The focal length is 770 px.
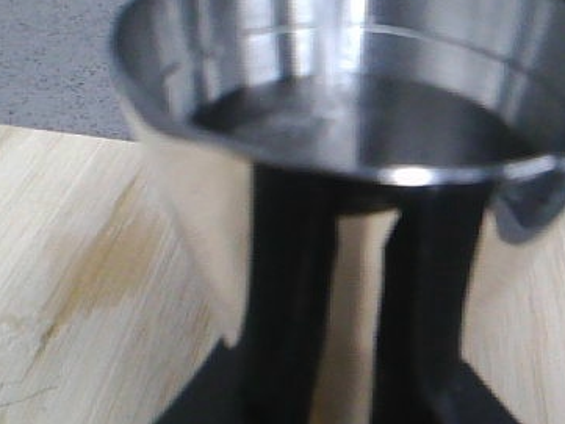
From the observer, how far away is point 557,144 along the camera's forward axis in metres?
0.10

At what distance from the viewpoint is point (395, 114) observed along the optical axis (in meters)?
0.12

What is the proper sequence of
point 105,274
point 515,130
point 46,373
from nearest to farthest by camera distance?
point 515,130
point 46,373
point 105,274

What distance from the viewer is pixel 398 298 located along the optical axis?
7.0 cm

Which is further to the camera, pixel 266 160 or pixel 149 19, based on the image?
pixel 149 19

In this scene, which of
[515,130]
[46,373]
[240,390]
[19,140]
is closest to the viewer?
[240,390]

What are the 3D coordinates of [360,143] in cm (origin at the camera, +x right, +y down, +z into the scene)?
(1.3, -1.1, 12.3)

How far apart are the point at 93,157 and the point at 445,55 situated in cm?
21.2

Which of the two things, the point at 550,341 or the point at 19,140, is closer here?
the point at 550,341

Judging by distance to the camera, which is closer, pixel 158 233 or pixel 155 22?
pixel 155 22

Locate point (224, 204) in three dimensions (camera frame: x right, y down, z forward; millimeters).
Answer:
(-5, -1, 68)

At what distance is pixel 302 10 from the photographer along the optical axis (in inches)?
4.62

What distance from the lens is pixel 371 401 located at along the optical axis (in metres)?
0.08

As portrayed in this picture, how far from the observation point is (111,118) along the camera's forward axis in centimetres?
36.2

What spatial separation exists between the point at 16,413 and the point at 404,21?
15.6 cm

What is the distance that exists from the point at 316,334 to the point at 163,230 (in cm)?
20.4

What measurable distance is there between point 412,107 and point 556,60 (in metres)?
0.03

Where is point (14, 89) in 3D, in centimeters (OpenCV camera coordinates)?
(-12.8, -5.9, 37.8)

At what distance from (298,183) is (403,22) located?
0.222 ft

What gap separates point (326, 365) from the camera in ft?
0.26

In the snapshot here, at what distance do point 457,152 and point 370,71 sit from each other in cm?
2.0

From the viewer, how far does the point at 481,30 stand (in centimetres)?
11.4

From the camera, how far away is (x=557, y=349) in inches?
9.33
